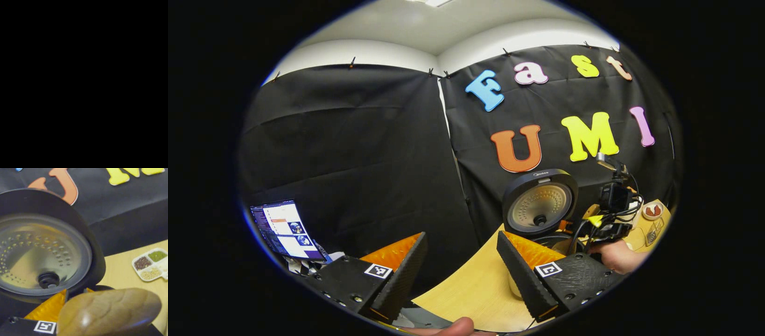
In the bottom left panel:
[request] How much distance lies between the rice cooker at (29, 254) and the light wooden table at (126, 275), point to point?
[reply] Best guess: 38.8 cm.
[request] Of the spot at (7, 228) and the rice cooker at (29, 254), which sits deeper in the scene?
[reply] The rice cooker at (29, 254) is further away.
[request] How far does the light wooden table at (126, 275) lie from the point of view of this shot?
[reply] 42.9 cm from the camera.
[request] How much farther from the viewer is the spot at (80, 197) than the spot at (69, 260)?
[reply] The spot at (80, 197) is farther by 40.1 cm.
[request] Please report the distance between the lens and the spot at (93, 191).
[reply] About 53.4 cm from the camera.
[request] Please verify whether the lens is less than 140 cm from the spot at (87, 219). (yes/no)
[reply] yes
